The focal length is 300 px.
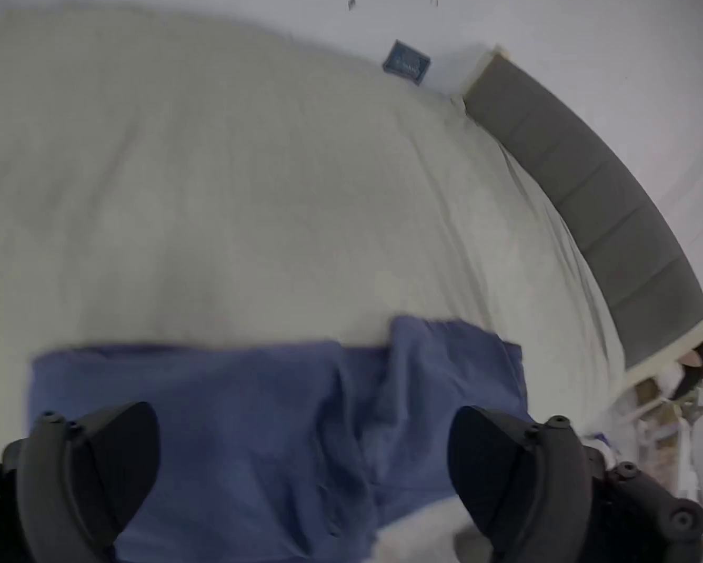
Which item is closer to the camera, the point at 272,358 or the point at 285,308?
the point at 272,358

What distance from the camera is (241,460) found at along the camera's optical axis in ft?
0.54

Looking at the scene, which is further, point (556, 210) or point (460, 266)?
point (556, 210)

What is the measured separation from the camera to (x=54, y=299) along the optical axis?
0.14 meters

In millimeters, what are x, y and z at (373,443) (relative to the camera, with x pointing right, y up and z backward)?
(21, -126, -214)

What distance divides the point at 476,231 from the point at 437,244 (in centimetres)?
12.5

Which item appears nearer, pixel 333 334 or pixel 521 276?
pixel 333 334

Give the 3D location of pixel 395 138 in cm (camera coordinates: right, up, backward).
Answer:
(8.7, 26.1, -50.9)

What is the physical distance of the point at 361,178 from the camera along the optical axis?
38.6cm

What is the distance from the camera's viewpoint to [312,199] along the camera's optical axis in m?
0.32

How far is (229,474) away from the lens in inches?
6.17

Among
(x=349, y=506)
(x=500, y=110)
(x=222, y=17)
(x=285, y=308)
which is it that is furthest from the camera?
(x=500, y=110)

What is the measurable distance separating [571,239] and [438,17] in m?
0.90

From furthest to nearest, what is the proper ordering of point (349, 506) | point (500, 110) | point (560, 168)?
point (500, 110)
point (560, 168)
point (349, 506)

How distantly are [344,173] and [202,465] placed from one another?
351 mm

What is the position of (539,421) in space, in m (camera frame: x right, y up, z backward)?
(0.269, -0.196, -0.345)

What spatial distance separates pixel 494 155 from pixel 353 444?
867 mm

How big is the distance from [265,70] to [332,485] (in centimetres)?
60.4

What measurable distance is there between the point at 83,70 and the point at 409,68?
1115 millimetres

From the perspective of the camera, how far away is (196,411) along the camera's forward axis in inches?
6.47

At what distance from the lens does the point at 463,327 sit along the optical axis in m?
0.34

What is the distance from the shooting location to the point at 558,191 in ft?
2.42

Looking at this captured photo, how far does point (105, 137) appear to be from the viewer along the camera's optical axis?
215 mm
